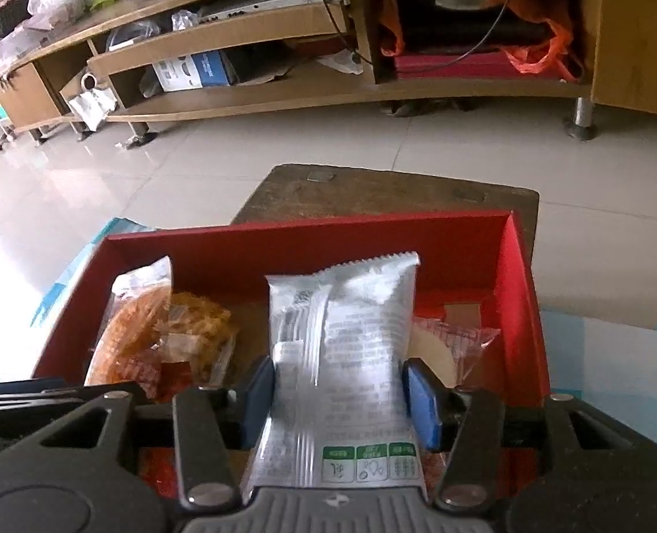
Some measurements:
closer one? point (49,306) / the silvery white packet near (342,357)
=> The silvery white packet near (342,357).
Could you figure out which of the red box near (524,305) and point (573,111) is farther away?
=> Point (573,111).
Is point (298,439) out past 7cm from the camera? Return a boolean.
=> True
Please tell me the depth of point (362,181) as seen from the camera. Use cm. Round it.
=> 40cm.
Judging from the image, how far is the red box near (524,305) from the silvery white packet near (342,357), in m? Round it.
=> 0.10m.
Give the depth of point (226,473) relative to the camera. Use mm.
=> 62mm.
